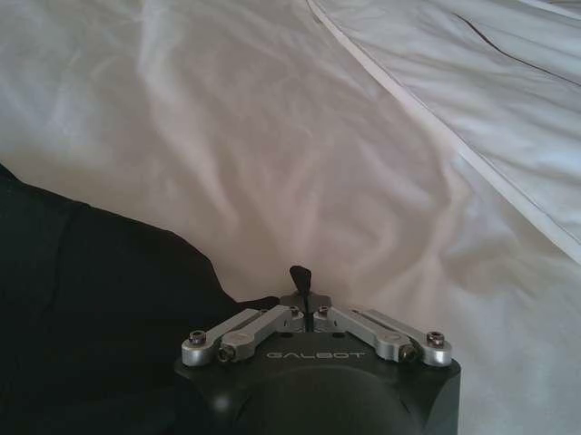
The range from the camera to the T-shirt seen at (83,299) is 18.7 centimeters.
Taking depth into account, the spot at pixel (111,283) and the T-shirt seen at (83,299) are 1.6 centimeters apart.
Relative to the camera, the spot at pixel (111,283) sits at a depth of 19.3 centimeters.
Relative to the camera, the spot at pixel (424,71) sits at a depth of 42.6 centimeters.
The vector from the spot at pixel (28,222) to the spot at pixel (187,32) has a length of 33.8 centimeters.
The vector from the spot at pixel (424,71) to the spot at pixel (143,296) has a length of 40.4 centimeters.
